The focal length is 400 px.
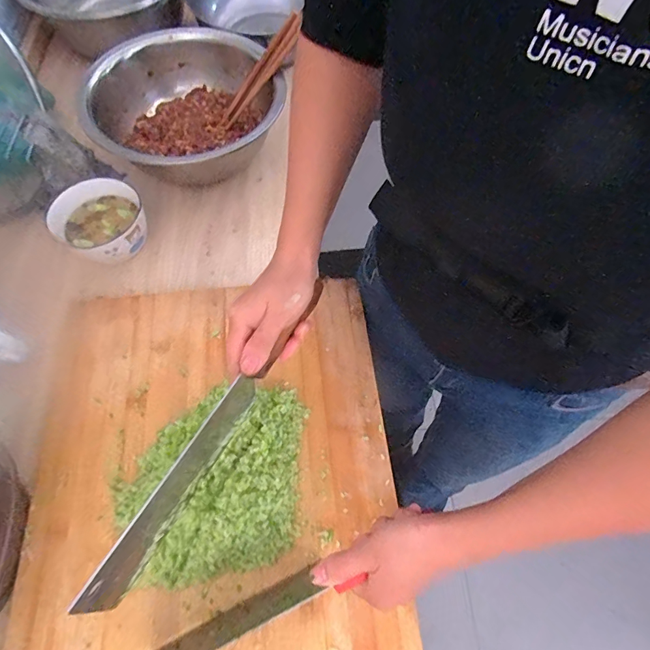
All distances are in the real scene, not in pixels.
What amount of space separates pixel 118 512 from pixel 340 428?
23.2cm

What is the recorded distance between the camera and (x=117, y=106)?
59.9 cm

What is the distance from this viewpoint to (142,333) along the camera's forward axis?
1.558ft

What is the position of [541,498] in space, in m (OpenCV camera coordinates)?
(0.141, 0.112, 0.256)

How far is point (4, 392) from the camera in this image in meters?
0.443

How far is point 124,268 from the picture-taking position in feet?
1.774

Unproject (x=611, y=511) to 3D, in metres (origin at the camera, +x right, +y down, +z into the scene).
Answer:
(0.165, 0.108, 0.227)

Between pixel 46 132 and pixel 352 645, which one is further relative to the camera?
pixel 46 132

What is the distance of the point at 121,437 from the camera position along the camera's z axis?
42.4cm

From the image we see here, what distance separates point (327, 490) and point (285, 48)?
58.5cm

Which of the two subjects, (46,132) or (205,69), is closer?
(46,132)

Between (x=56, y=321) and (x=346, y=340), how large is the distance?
1.176 ft

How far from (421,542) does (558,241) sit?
0.278 meters

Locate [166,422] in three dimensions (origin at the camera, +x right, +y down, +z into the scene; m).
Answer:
(-0.172, 0.106, 0.430)

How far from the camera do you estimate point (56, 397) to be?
1.471 ft

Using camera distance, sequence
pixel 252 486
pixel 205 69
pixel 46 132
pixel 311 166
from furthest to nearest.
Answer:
pixel 205 69
pixel 46 132
pixel 252 486
pixel 311 166

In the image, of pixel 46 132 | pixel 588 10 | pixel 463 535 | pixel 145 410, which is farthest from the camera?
pixel 46 132

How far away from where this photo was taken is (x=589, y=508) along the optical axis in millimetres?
236

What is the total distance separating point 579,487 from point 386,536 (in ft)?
0.446

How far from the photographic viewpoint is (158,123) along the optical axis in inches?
24.89

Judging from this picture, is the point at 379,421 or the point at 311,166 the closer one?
the point at 311,166

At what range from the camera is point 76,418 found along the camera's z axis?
438 mm

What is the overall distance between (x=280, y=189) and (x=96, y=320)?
1.023ft
